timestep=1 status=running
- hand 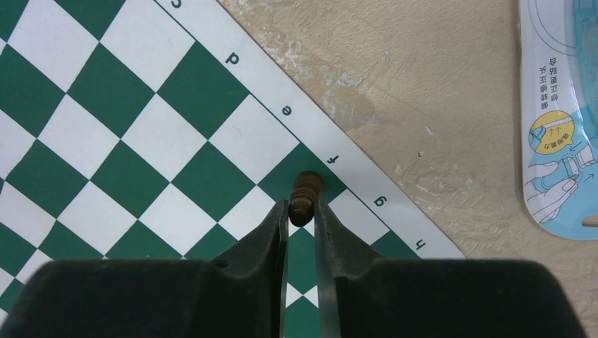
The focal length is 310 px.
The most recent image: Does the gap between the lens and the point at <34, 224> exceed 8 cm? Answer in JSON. {"result": true}
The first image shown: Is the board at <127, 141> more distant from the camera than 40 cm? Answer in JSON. {"result": false}
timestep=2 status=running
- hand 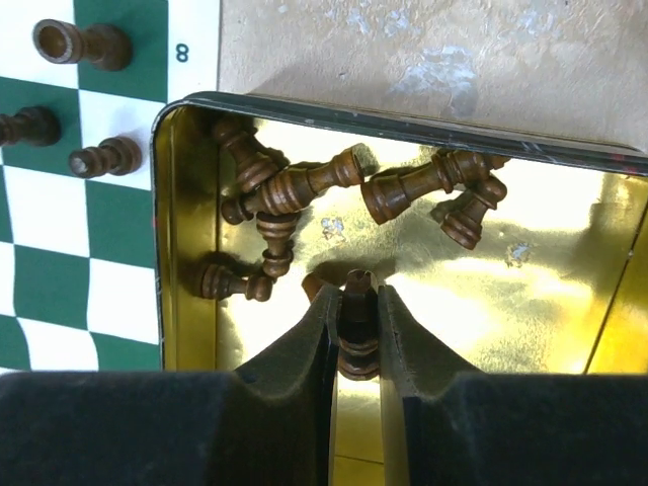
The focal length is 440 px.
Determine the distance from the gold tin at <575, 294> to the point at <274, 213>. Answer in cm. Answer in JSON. {"result_cm": 12.9}
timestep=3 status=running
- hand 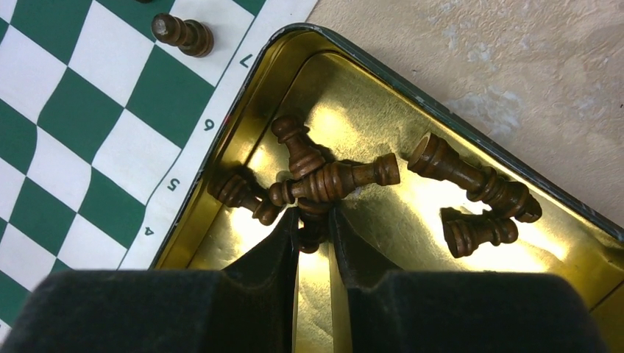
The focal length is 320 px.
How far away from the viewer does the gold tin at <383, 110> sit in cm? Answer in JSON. {"result_cm": 13.9}
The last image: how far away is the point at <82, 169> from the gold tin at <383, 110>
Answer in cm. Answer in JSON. {"result_cm": 16.6}
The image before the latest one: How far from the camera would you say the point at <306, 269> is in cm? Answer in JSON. {"result_cm": 19.4}
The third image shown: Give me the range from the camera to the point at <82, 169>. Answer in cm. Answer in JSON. {"result_cm": 17.6}
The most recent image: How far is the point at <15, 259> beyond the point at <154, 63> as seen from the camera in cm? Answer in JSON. {"result_cm": 4.7}
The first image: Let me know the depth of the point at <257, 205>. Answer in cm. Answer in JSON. {"result_cm": 18.2}
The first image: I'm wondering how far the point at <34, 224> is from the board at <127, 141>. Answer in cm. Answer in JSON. {"result_cm": 9.7}
